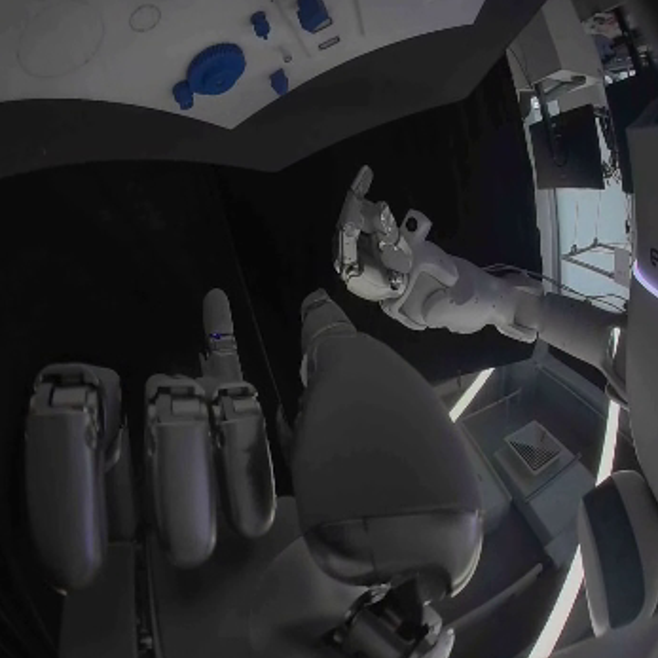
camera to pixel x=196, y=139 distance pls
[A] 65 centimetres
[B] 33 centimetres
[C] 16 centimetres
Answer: [B]
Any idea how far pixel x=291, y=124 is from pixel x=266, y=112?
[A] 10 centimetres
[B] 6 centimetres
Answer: [A]
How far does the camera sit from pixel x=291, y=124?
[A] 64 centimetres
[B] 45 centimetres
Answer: [B]
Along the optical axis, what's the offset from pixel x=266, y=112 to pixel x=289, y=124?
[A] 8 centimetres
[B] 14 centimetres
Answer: [A]
